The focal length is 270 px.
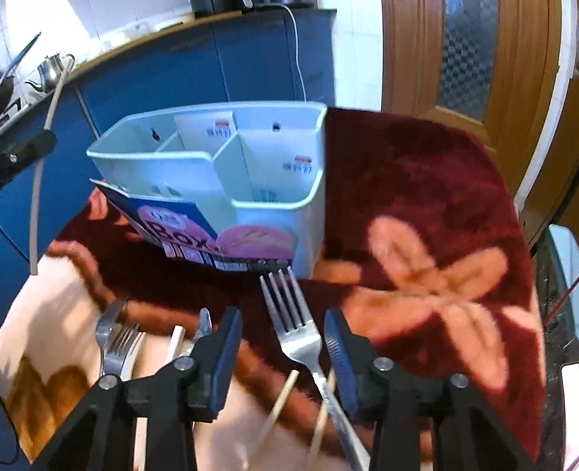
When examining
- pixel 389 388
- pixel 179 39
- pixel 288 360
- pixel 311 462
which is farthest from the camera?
pixel 179 39

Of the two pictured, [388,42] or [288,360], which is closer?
[288,360]

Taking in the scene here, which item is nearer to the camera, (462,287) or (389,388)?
(389,388)

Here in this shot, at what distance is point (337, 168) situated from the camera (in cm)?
28.7

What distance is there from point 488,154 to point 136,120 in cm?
43.7

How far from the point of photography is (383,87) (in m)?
1.164

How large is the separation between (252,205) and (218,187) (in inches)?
0.87

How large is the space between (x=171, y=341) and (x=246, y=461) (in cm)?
9.7

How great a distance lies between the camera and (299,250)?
0.597 ft

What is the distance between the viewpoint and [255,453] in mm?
116

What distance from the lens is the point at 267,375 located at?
15.0cm

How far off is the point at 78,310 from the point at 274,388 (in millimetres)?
207

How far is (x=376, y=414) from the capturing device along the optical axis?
6.4cm

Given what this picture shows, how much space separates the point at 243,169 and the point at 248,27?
901mm

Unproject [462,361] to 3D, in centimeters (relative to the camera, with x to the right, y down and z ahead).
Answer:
(11.9, 8.3, 13.6)

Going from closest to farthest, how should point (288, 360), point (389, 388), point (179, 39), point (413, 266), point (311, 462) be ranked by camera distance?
point (389, 388), point (311, 462), point (288, 360), point (413, 266), point (179, 39)

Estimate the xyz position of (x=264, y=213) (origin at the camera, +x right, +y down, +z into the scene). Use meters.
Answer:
(-0.014, -0.013, 0.152)

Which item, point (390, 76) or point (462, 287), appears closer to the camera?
point (462, 287)

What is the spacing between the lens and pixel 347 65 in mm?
1218

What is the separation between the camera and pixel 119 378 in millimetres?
63

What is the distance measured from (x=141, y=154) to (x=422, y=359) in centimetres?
22.2

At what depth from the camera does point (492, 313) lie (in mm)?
155

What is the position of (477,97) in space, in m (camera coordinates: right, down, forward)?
(0.889, -0.662, 0.883)
